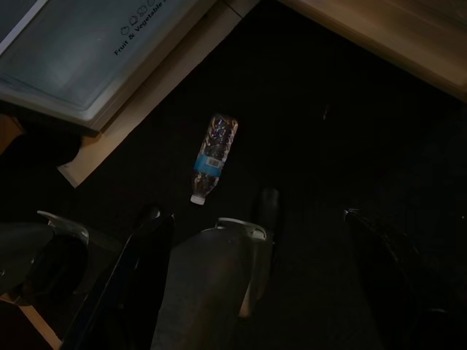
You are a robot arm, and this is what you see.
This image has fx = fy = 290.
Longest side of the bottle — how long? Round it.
20 cm
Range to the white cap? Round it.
65 cm
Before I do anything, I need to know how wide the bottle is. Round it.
6 cm
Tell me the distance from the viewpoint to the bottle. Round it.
64 cm
